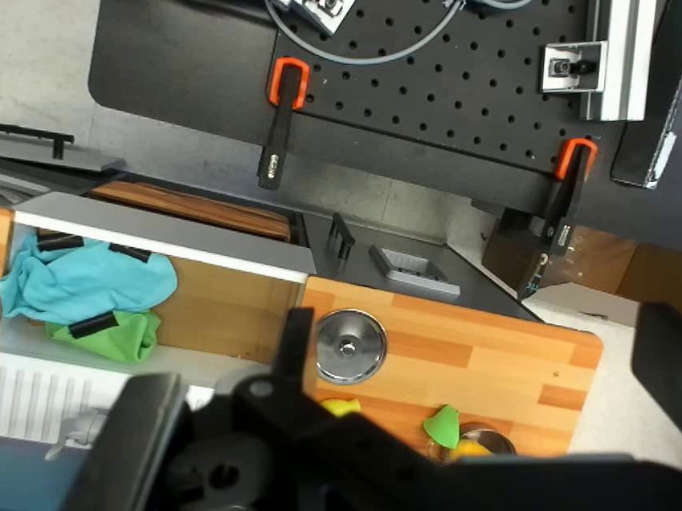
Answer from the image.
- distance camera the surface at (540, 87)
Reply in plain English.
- Relative to the camera, the surface at (540, 87) sits at a depth of 50.3 centimeters.
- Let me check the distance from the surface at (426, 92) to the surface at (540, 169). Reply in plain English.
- Going straight from the surface at (426, 92) to the surface at (540, 169) covers 12.8 centimeters.
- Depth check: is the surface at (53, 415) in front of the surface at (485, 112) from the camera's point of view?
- No
